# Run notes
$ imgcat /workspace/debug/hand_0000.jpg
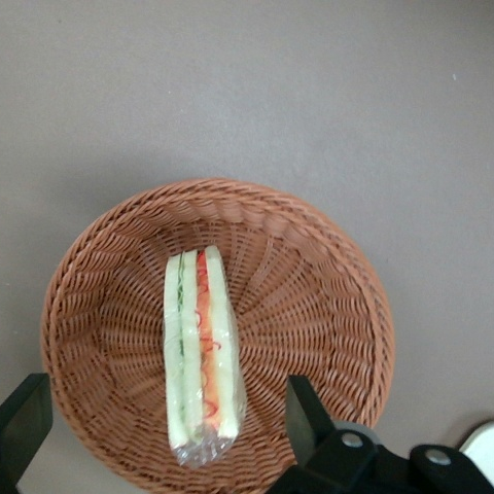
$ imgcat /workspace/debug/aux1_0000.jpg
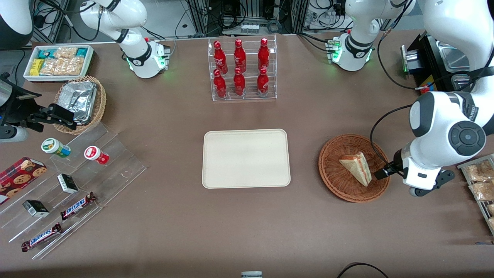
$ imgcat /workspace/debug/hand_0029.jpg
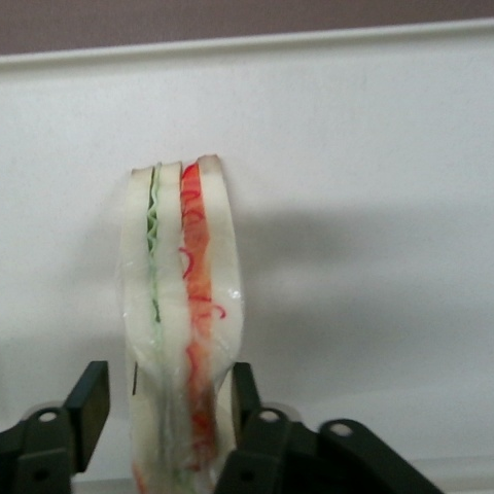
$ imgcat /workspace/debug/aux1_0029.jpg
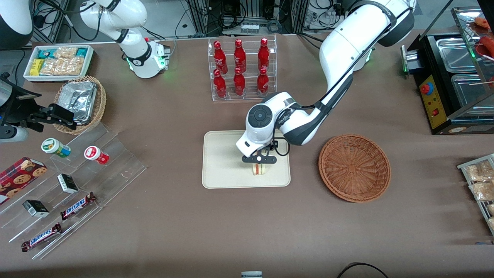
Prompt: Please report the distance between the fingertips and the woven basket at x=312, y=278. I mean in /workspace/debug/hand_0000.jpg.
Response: roughly 8.7 inches

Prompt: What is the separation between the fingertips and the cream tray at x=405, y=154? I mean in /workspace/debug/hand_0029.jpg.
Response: Around 6.5 inches to the cream tray at x=405, y=154.

